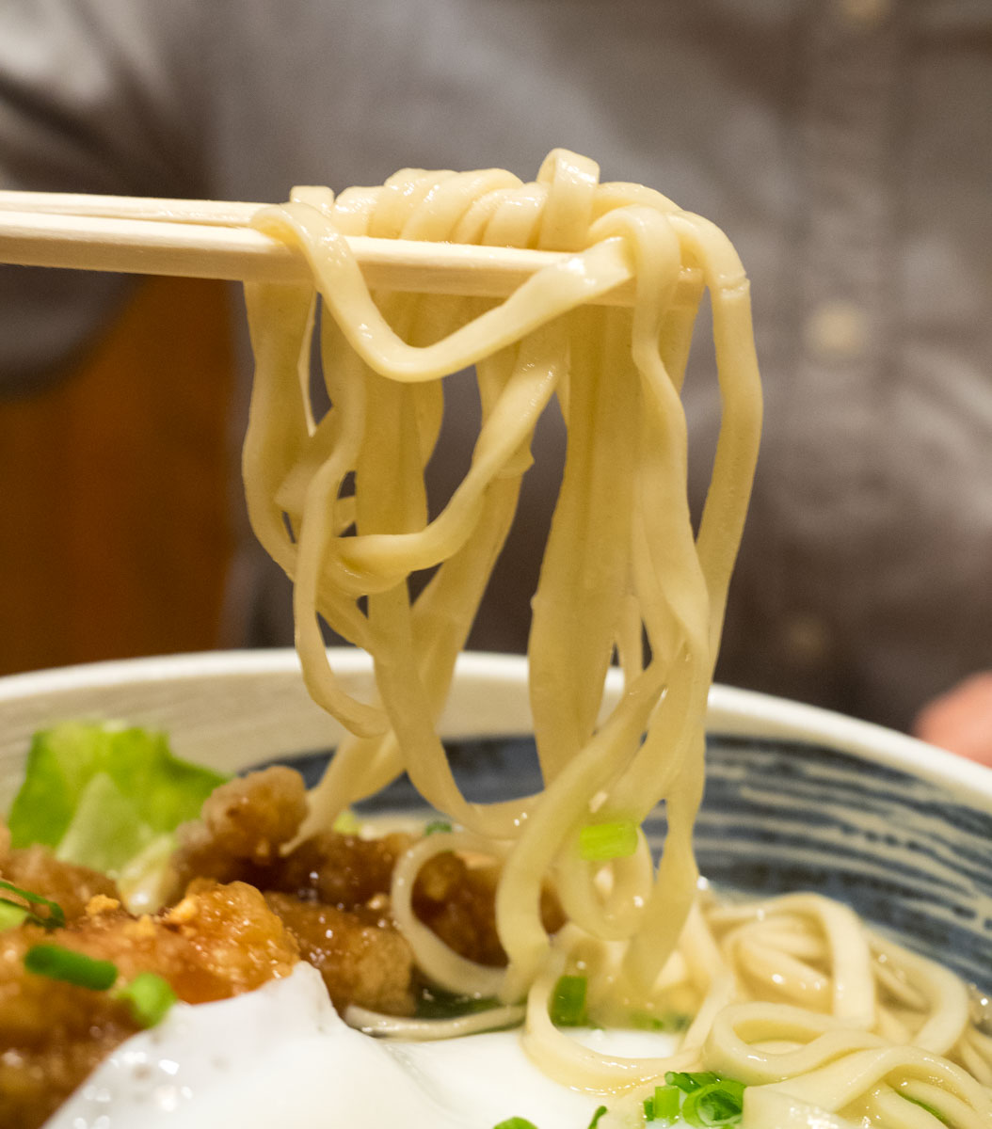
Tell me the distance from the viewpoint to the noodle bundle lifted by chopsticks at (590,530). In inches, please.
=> 9.8
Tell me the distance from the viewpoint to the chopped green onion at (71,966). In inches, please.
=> 8.1
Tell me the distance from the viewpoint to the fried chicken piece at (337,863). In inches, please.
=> 10.7
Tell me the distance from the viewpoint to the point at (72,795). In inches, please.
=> 11.5
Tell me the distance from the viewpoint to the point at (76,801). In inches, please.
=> 11.5
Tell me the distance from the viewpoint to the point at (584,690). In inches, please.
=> 10.2
